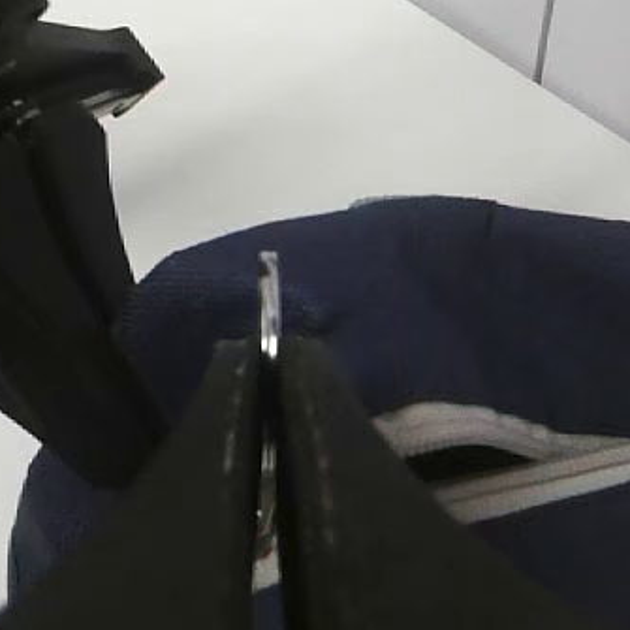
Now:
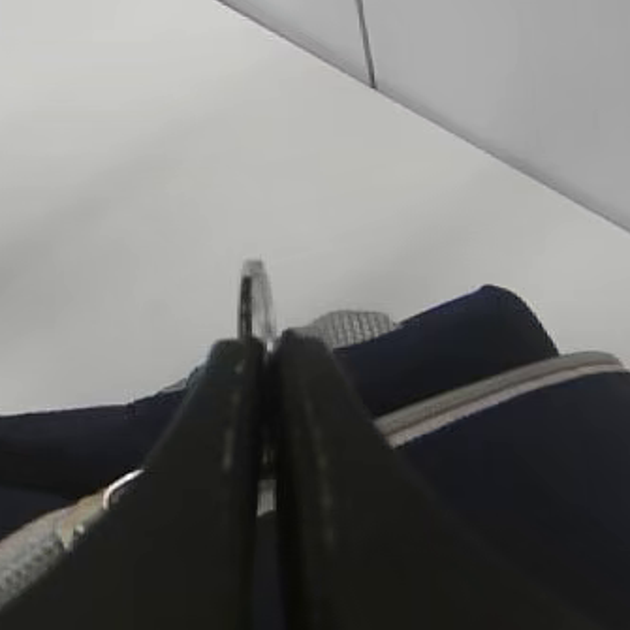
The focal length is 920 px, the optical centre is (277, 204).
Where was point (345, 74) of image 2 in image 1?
[505, 64]
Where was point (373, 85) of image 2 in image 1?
[536, 80]
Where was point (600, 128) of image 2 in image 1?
out of view
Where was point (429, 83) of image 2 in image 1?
[607, 84]
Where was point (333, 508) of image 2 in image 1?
on the gripper
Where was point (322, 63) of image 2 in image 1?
[481, 49]
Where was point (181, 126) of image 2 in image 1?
[337, 93]
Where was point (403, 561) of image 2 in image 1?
on the gripper
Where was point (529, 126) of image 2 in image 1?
out of view
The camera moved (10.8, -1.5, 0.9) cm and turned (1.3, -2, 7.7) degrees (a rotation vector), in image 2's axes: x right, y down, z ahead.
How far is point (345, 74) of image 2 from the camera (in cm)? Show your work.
In image 1: (505, 64)
Lens distortion: small
With the camera's turn undone = (505, 64) rotated by (-1.3, 2, -7.7) degrees = (519, 53)
Disparity in x = 519 − 345 = 174 px
Pixels from centre = 519 − 277 = 242 px
Depth = (focal length × move right − pixels from centre × move ahead) / disparity = (920 × 10.8 − 242 × 0.9) / 174 = (9936 − 217.8) / 174 = 9718.2 / 174 = 55.9 cm
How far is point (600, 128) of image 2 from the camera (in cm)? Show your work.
In image 1: out of view, so can't triangulate
Depth by eye ≈ 41.0 cm
